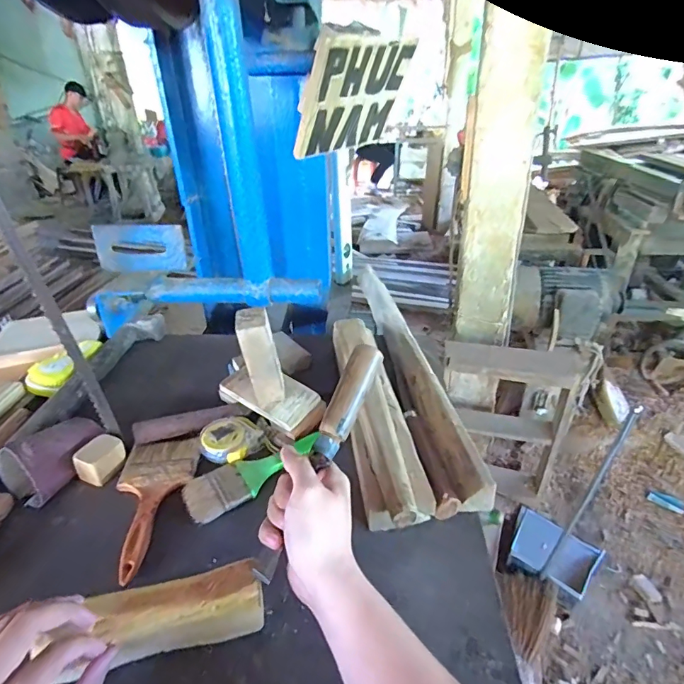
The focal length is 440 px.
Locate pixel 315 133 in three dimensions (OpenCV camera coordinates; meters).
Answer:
(-0.035, -0.274, 0.572)

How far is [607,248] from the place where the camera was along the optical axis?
156.6 centimetres

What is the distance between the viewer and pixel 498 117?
1.037m

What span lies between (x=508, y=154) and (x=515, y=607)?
113.6 centimetres

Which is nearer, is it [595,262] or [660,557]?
[660,557]

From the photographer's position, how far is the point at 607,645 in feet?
3.506

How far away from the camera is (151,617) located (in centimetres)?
34.6

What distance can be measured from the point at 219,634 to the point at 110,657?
0.082 meters

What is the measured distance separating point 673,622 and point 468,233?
1142 millimetres

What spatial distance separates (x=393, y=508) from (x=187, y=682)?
0.724 ft

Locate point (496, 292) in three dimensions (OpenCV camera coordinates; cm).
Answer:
(44.5, -14.4, 125.4)

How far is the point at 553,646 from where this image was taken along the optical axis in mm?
1047

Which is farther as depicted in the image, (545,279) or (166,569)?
(545,279)

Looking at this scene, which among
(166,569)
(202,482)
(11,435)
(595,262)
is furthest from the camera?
(595,262)

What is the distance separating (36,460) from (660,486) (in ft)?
5.793

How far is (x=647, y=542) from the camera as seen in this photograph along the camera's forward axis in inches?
52.28

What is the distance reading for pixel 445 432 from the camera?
55.1 cm

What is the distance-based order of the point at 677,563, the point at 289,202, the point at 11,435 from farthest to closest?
1. the point at 677,563
2. the point at 289,202
3. the point at 11,435

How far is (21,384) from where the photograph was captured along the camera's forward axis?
675 millimetres

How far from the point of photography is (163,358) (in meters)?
0.779

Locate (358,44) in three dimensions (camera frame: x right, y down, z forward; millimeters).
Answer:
(20, -350, 512)

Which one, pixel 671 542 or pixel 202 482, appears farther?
pixel 671 542

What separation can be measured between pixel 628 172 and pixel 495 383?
1002 millimetres
